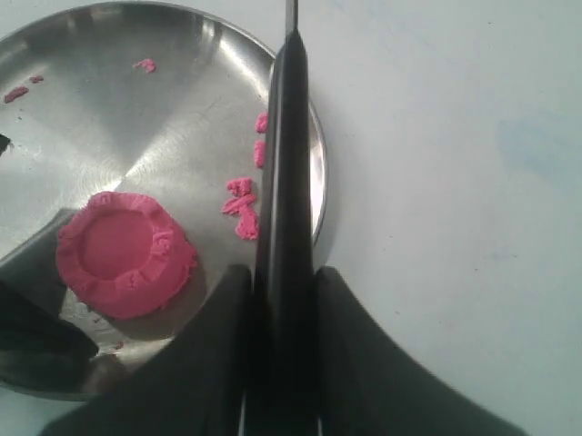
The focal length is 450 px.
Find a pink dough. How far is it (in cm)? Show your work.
Position in the image: (124, 253)
Endpoints: (79, 212), (168, 301)
Span in the image = sqrt((168 - 79)^2 + (301 - 212)^2) = 126 px
Real span ≈ 7.0 cm
Distance from the camera = focal length * real span / span in the image = 450 * 7.0 / 126 = 25.0 cm
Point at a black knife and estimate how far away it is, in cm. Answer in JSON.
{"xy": [284, 172], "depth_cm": 12.2}
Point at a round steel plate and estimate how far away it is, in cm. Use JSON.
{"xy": [191, 118], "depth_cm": 31.9}
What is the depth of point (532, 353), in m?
0.258
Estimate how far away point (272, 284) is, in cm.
10.8
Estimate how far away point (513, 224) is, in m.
0.290
